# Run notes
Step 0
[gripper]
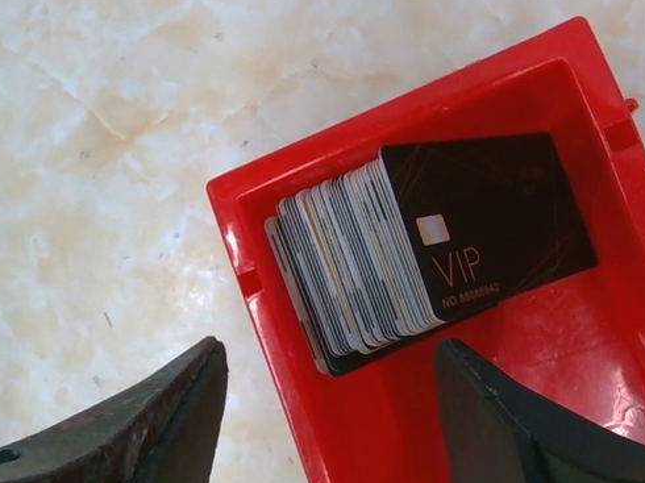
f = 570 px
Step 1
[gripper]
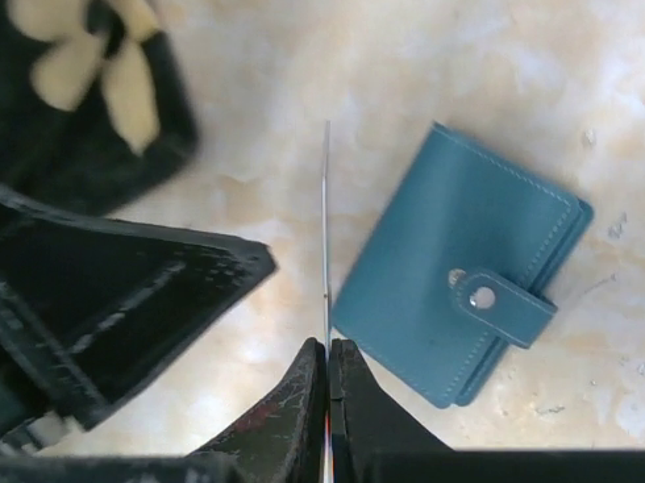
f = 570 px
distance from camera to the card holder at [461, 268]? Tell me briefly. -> Roughly 24.0 centimeters.
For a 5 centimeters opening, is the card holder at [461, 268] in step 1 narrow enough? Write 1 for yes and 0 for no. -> 0
